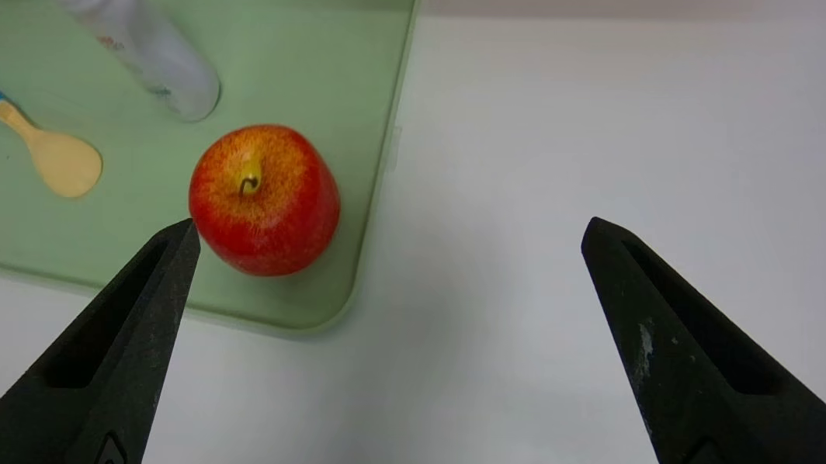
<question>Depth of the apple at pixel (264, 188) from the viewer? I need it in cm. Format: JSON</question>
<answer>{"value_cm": 24.6}</answer>
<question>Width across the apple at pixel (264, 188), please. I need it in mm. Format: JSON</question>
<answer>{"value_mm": 71}</answer>
